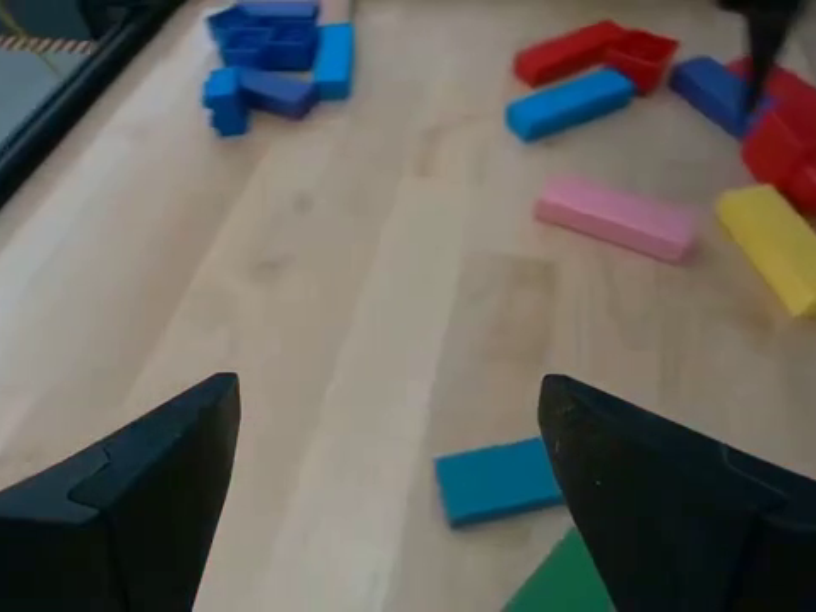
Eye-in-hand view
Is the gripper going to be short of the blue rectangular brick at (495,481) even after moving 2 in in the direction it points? Yep.
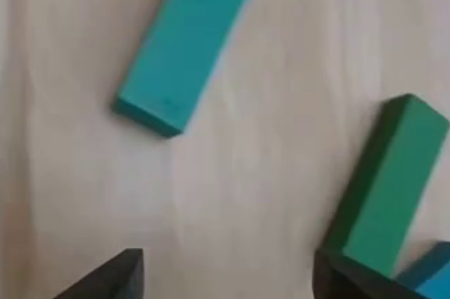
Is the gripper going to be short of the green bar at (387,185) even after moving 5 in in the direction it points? Nope.
